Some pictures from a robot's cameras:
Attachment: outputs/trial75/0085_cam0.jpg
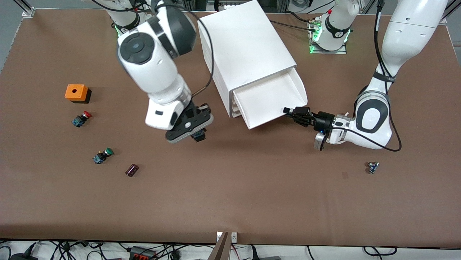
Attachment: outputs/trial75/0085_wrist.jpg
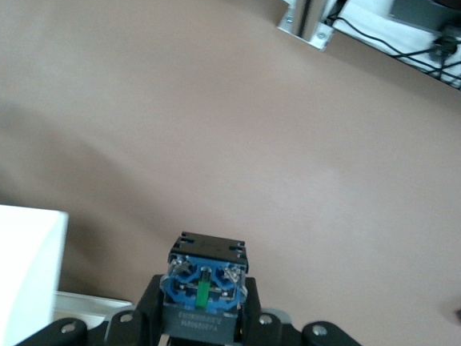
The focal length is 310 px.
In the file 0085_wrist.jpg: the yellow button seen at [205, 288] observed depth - 5.1 inches
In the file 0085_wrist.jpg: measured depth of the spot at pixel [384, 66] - 19.6 inches
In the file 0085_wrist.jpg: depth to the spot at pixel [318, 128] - 19.5 inches
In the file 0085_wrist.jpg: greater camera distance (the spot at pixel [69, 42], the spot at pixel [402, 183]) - The spot at pixel [69, 42]
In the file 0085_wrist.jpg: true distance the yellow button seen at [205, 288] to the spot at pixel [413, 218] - 17.4 inches
